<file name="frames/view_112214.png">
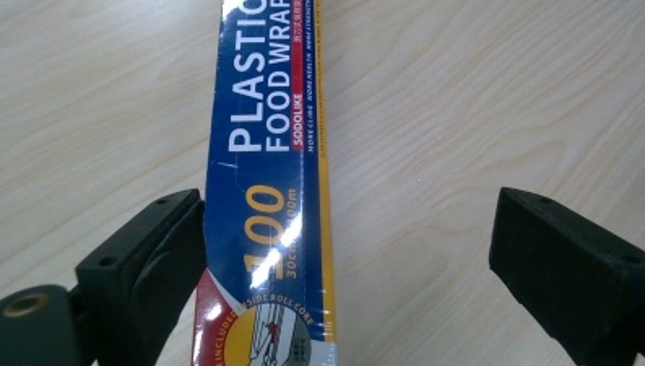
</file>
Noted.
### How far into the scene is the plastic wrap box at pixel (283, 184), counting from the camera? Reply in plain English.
By my estimate, the plastic wrap box at pixel (283, 184) is 142 mm from the camera.

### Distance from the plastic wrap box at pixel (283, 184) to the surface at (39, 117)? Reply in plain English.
The vector from the surface at (39, 117) to the plastic wrap box at pixel (283, 184) has a length of 152 mm.

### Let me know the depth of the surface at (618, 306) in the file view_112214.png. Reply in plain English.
The camera's distance to the surface at (618, 306) in the file view_112214.png comes out to 62 mm.

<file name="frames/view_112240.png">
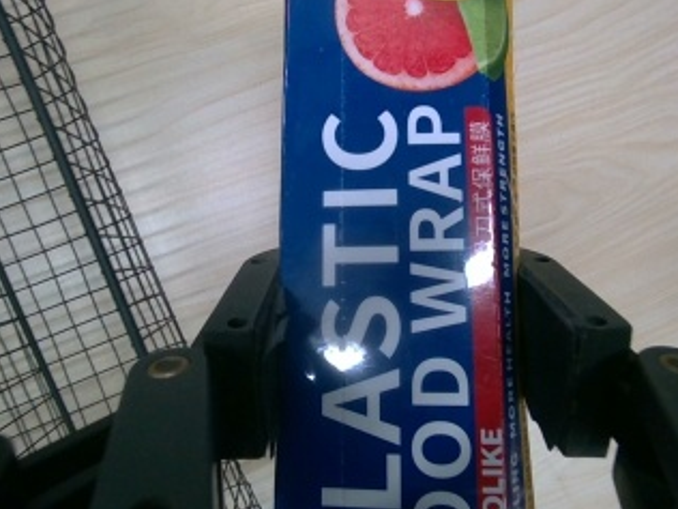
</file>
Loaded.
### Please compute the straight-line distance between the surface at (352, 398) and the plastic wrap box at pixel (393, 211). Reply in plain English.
The vector from the surface at (352, 398) to the plastic wrap box at pixel (393, 211) has a length of 35 mm.

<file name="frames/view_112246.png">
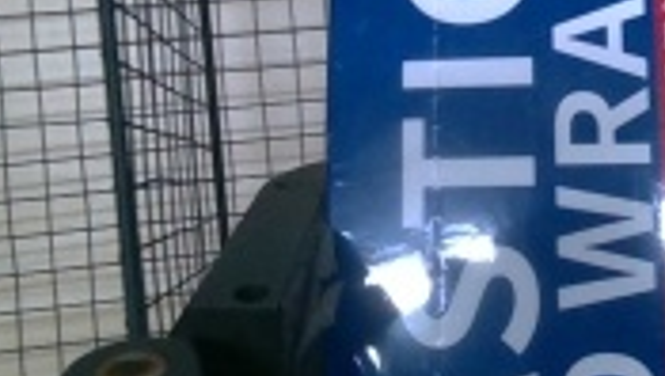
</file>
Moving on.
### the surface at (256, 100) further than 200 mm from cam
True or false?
True

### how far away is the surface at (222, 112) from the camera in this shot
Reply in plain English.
The surface at (222, 112) lies at roughly 337 mm from the camera.

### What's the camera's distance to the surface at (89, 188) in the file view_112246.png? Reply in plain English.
In camera coordinates, the surface at (89, 188) in the file view_112246.png has a depth of 342 mm.

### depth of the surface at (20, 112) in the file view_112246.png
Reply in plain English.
Seen from the camera, the surface at (20, 112) in the file view_112246.png lies at a depth of 342 mm.

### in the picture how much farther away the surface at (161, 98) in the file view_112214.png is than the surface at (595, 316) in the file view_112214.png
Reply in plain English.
The surface at (161, 98) in the file view_112214.png is more remote from the camera than the surface at (595, 316) in the file view_112214.png by 139 mm.

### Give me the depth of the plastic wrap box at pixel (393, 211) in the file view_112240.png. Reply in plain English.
Looking through the camera, the plastic wrap box at pixel (393, 211) in the file view_112240.png is about 89 mm away.

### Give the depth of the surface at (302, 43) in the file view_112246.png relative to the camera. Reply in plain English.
Looking through the camera, the surface at (302, 43) in the file view_112246.png is about 336 mm away.

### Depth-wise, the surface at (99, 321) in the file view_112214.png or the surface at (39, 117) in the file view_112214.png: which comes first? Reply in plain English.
In the comparison between the surface at (99, 321) in the file view_112214.png and the surface at (39, 117) in the file view_112214.png, the closer to the camera is the surface at (99, 321) in the file view_112214.png.

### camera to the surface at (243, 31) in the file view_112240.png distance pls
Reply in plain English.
The range from the camera to the surface at (243, 31) in the file view_112240.png is 268 mm.

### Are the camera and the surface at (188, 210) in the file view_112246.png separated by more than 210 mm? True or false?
True

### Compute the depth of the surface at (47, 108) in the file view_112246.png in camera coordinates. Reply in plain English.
The image puts the surface at (47, 108) in the file view_112246.png at a depth of 342 mm.

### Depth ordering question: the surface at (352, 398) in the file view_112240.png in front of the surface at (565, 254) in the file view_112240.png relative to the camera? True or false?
True

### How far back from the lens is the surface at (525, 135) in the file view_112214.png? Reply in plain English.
The camera's distance to the surface at (525, 135) in the file view_112214.png comes out to 239 mm.

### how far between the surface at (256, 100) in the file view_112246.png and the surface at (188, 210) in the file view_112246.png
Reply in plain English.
The vector from the surface at (256, 100) in the file view_112246.png to the surface at (188, 210) in the file view_112246.png has a length of 51 mm.

